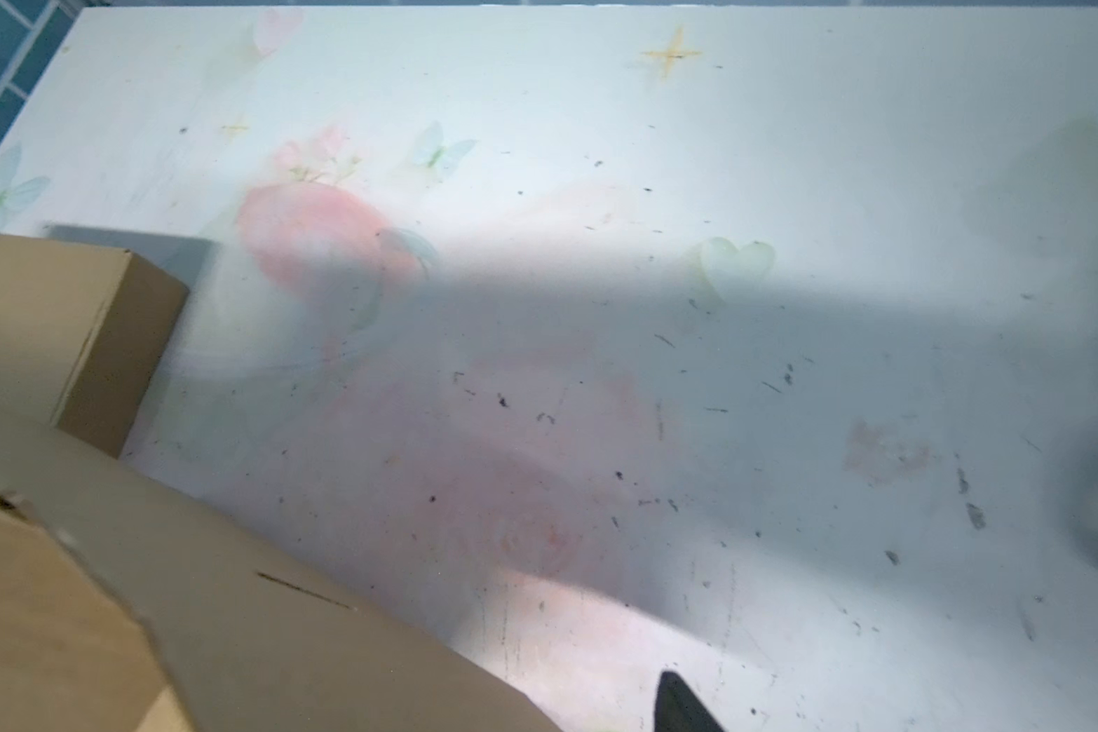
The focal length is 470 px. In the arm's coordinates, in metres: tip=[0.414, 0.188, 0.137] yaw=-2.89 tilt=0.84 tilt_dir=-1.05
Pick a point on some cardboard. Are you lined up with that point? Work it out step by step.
Cardboard: pixel (48, 323)
Going straight down, the gripper lands at: (593, 648)
Offset right in the picture ≈ -0.342 m
Offset up in the picture ≈ 0.185 m
Picture right, in the arm's axes = (cos(yaw), sin(yaw)) = (cos(-2.89), sin(-2.89)) = (-0.969, -0.249)
Picture up, in the arm's axes = (-sin(yaw), cos(yaw)) = (0.249, -0.969)
Move = offset right × picture right + offset up × picture up = -0.342 × (-0.969, -0.249) + 0.185 × (0.249, -0.969) = (0.377, -0.094) m
New position = tip + move = (0.414, 0.188) + (0.377, -0.094) = (0.791, 0.094) m
Distance to move = √(0.377² + (-0.094)²) = 0.389 m
Lined up (within 0.02 m)? 0.389 ≥ 0.02, so no
